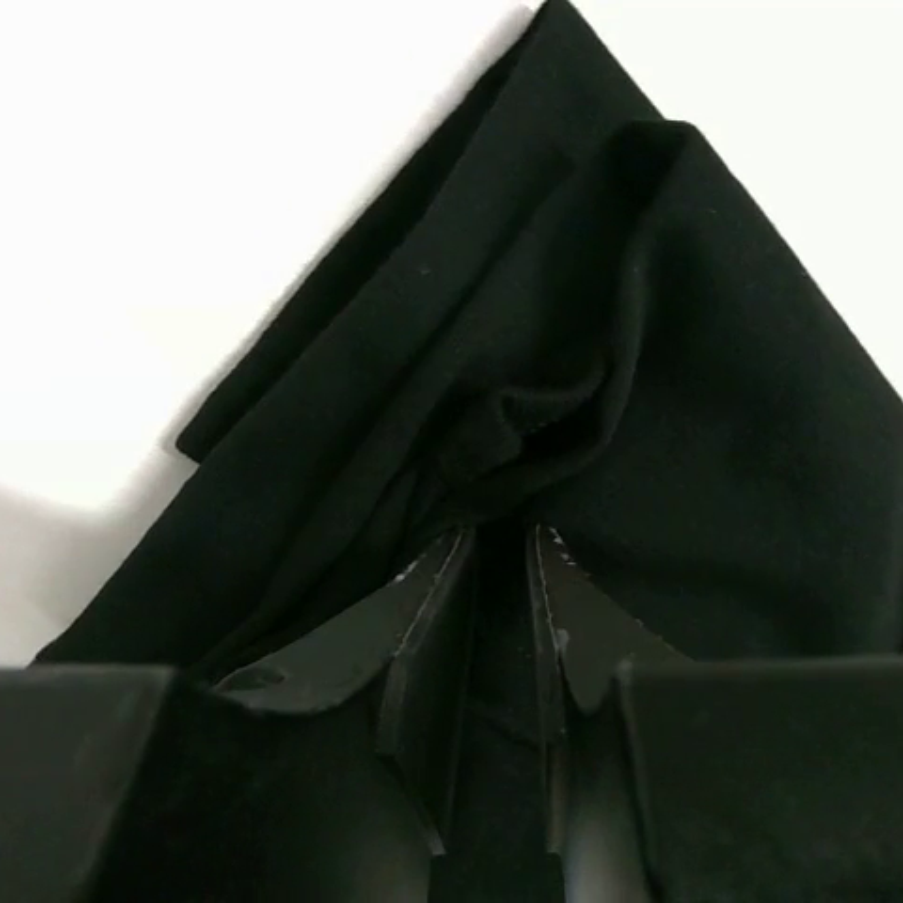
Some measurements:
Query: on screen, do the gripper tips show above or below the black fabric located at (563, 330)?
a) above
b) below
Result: b)
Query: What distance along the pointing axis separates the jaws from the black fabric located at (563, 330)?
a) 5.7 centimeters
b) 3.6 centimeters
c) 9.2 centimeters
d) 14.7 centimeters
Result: b)
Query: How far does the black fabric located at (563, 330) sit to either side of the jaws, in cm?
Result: right by 1.4 centimeters
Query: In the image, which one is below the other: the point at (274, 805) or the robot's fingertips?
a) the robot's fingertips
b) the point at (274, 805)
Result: b)
